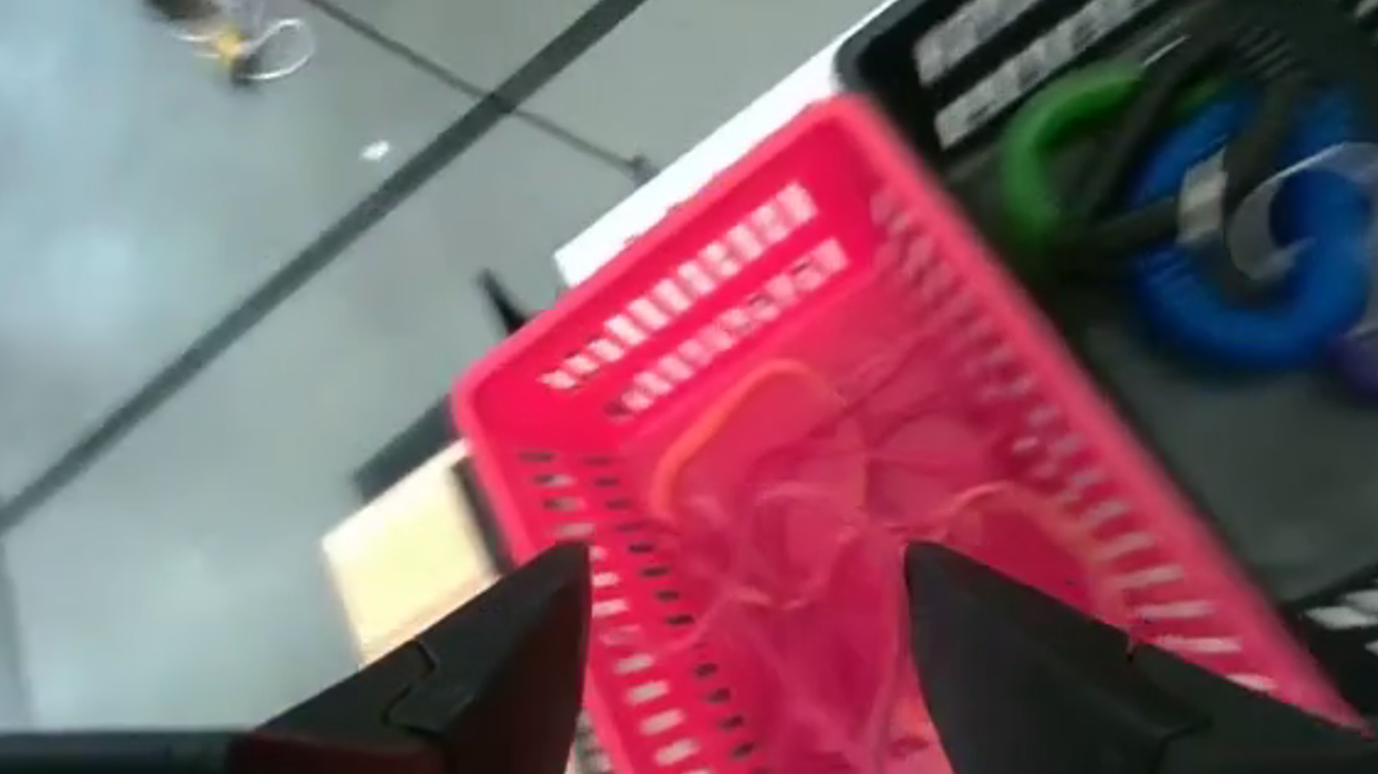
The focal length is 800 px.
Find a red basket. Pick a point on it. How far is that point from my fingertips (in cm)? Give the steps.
Where the fingertips would meet: at (753, 583), depth ~ 11.0 cm
Red basket: at (873, 586), depth ~ 19.9 cm
Ahead = object depth - fingertip depth = 19.9 - 11.0 = 8.9 cm
Right of the fingertips ~ 3.8 cm
Down from the fingertips ~ 1.6 cm
Total distance = sqrt(ahead**2 + right**2 + down**2) = sqrt(8.9**2 + 3.8**2 + 1.6**2) = 9.8 cm
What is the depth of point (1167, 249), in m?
0.167
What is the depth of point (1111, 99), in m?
0.182
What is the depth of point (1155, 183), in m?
0.175
